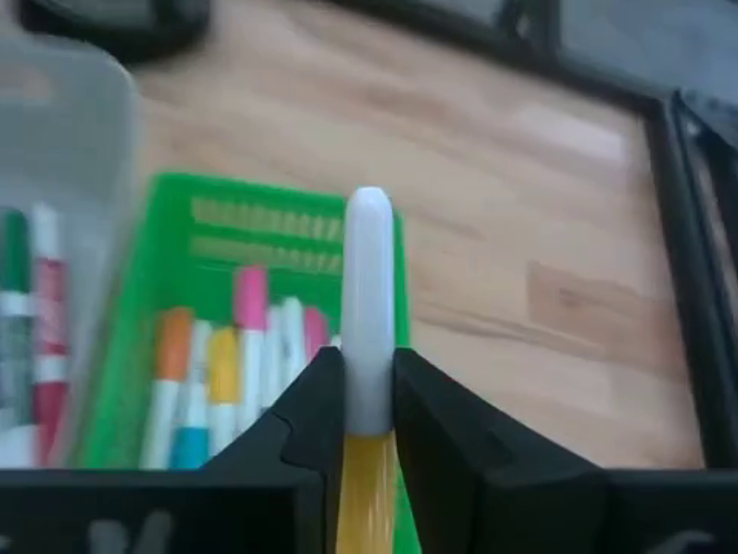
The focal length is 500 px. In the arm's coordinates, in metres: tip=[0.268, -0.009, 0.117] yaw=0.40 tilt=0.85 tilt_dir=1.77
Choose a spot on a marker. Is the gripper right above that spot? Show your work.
Marker: at (368, 285)
Going straight down, the gripper lands at: (368, 364)
Offset right in the image ~ -0.003 m
Offset up in the image ~ 0.013 m
Image right, in the arm's axes = (cos(yaw), sin(yaw)) = (cos(0.40), sin(0.40)) = (0.921, 0.389)
Image up, in the arm's axes = (-sin(yaw), cos(yaw)) = (-0.389, 0.921)
Move = offset right * image right + offset up * image up = -0.003 * (0.921, 0.389) + 0.013 * (-0.389, 0.921) = (-0.008, 0.011) m
New position = tip + move = (0.268, -0.009) + (-0.008, 0.011) = (0.260, 0.002) m
Distance to move = sqrt((-0.008)**2 + 0.011**2) = 0.014 m
Lined up (within 0.02 m)? 0.014 < 0.02, so yes
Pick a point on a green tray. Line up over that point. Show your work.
Green tray: at (249, 231)
Going straight down, the gripper lands at: (368, 364)
Offset right in the image ~ -0.022 m
Offset up in the image ~ 0.090 m
Image right, in the arm's axes = (cos(yaw), sin(yaw)) = (cos(0.40), sin(0.40)) = (0.921, 0.389)
Image up, in the arm's axes = (-sin(yaw), cos(yaw)) = (-0.389, 0.921)
Move = offset right * image right + offset up * image up = -0.022 * (0.921, 0.389) + 0.090 * (-0.389, 0.921) = (-0.055, 0.074) m
New position = tip + move = (0.268, -0.009) + (-0.055, 0.074) = (0.213, 0.065) m
Distance to move = sqrt((-0.055)**2 + 0.074**2) = 0.092 m
Lined up before the move (within 0.02 m)? 0.092 >= 0.02, so no
